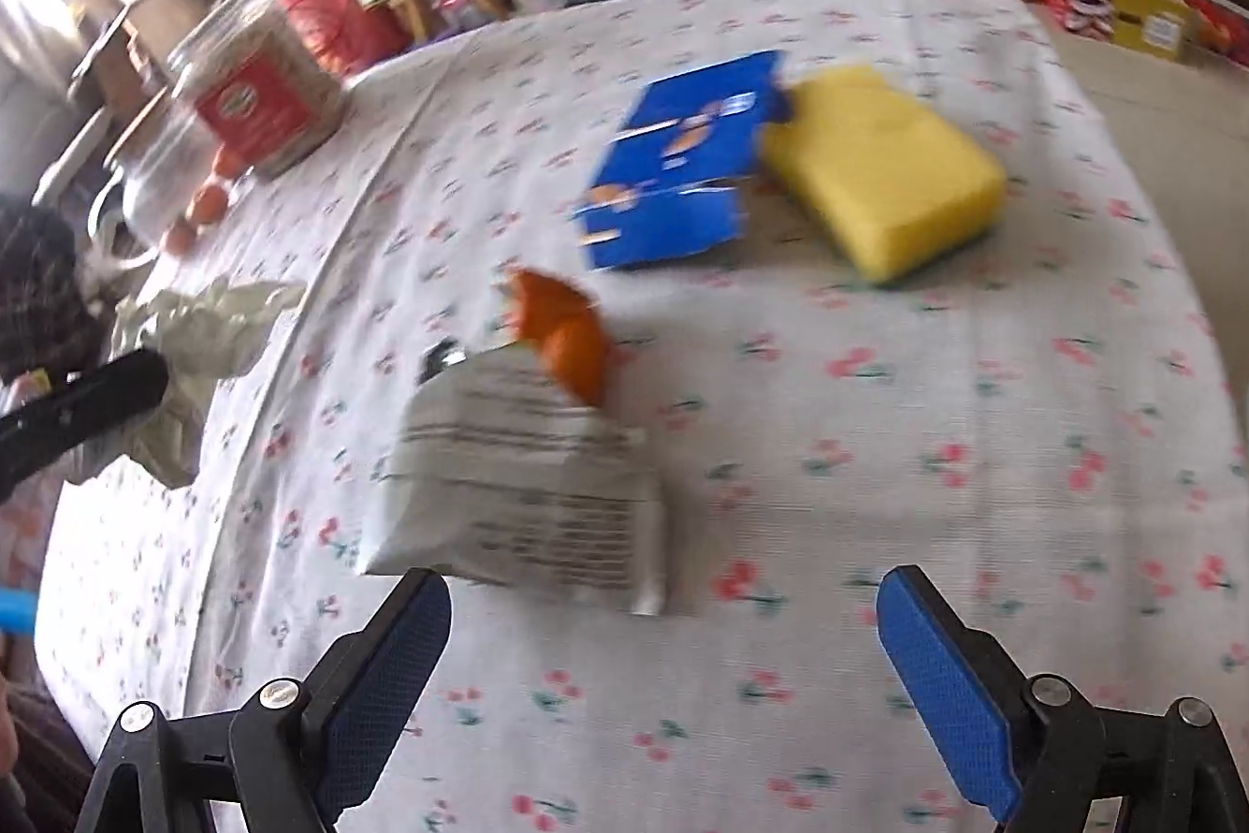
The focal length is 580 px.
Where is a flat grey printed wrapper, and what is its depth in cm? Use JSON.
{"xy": [520, 496], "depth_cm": 15.3}
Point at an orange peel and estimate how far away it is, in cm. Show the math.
Location: (564, 329)
Endpoints: (512, 270), (607, 381)
Size in pixels = sqrt((607 - 512)^2 + (381 - 270)^2) = 146 px
Real size: about 4.8 cm
Depth = focal length * real size / size in pixels = 580 * 4.8 / 146 = 19.1 cm
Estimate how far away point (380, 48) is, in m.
1.129
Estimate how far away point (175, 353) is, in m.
0.127
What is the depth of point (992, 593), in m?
0.132
